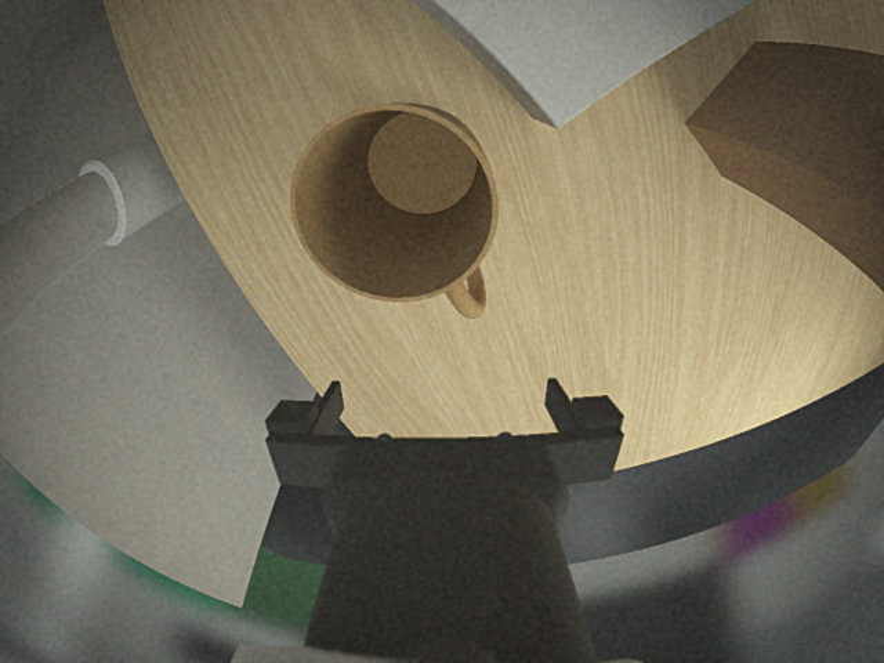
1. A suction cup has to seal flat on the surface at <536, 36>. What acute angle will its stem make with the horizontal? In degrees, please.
approximately 90°
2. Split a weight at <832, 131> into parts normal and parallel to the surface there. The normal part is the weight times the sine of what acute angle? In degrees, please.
approximately 0°
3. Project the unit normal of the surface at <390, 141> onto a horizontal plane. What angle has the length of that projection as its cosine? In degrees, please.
approximately 90°
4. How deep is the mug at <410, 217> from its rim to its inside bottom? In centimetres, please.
approximately 9.4 centimeters
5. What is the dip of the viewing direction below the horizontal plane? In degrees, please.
approximately 51°
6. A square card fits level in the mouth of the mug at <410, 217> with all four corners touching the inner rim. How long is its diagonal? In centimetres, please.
approximately 7.6 centimeters
